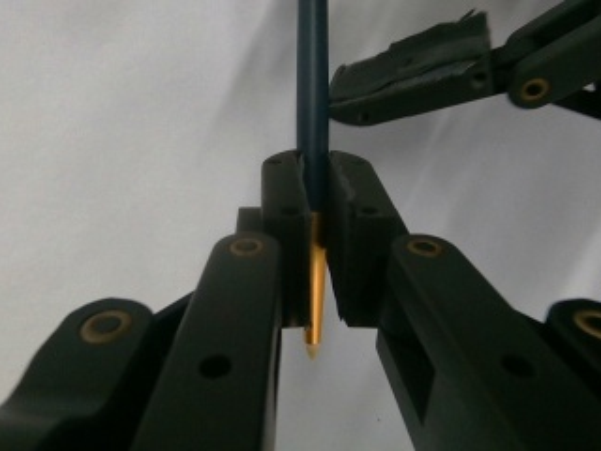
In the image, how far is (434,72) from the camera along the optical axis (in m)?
0.099

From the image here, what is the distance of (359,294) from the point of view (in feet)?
0.279

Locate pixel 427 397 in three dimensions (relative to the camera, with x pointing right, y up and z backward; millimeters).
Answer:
(21, -29, -69)

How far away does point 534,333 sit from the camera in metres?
0.056

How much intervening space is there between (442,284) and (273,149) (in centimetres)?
8.4

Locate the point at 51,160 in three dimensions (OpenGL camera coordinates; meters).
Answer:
(-0.078, 0.020, -0.124)

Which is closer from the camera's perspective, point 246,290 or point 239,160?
point 246,290

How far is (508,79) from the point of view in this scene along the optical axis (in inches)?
3.53

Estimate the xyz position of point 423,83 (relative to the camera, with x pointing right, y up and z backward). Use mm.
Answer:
(30, 34, -99)

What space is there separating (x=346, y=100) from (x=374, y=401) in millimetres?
105

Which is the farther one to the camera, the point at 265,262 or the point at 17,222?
the point at 17,222

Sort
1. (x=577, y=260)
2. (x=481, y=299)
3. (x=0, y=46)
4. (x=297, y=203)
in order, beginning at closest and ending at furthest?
1. (x=481, y=299)
2. (x=297, y=203)
3. (x=0, y=46)
4. (x=577, y=260)

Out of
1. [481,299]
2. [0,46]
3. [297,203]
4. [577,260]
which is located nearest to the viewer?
[481,299]

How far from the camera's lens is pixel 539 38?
88 mm

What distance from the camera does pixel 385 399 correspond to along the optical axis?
0.488ft

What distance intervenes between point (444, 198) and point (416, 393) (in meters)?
0.093

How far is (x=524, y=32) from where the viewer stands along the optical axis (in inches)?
3.57

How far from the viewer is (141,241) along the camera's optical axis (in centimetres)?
13.0

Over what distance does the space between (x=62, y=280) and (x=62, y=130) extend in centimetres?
4.7

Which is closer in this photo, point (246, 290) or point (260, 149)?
point (246, 290)

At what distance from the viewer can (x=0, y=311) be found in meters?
0.123

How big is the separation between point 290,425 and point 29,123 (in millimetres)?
131

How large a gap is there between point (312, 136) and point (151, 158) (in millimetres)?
58
